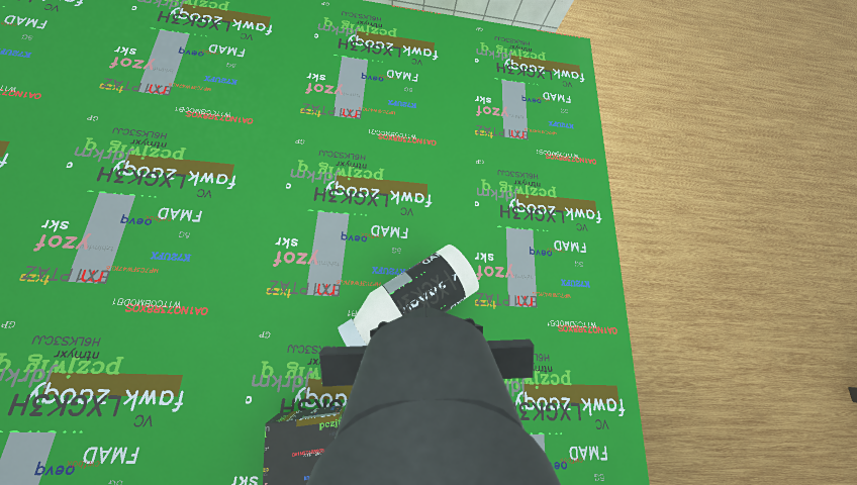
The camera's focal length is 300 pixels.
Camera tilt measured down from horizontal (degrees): 73
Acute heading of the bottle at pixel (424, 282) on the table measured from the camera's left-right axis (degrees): 33
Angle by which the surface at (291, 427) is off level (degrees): 0
